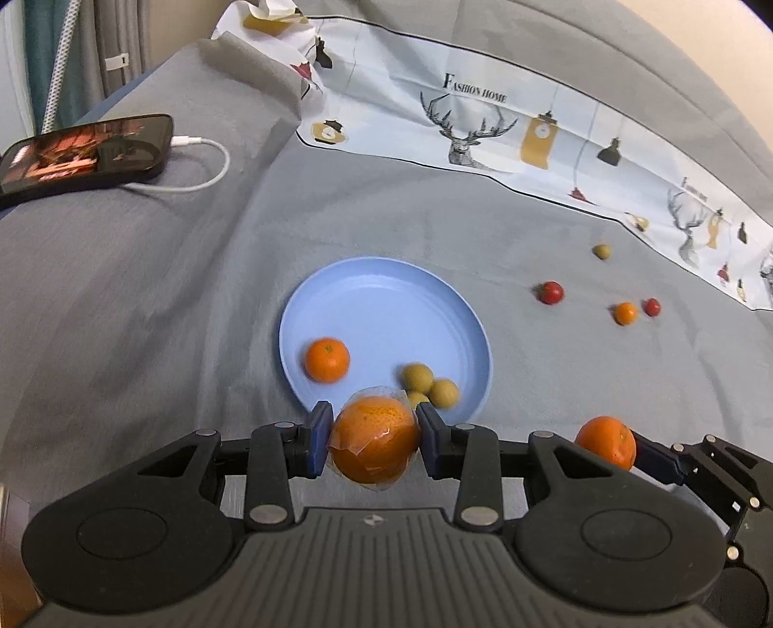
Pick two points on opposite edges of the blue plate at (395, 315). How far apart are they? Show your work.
Real size ≈ 19.7 cm
Opposite edges: (279, 328), (489, 347)
Size in pixels = √((489 − 279)² + (347 − 328)²) = 211 px
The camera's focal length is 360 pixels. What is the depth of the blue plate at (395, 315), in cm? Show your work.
Depth = focal length × real size / size in pixels = 360 × 19.7 / 211 = 33.6 cm
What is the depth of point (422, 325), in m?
0.356
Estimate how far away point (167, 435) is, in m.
0.211
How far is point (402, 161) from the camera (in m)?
0.515
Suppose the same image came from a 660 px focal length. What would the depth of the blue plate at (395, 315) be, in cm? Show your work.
Depth = focal length × real size / size in pixels = 660 × 19.7 / 211 = 61.6 cm
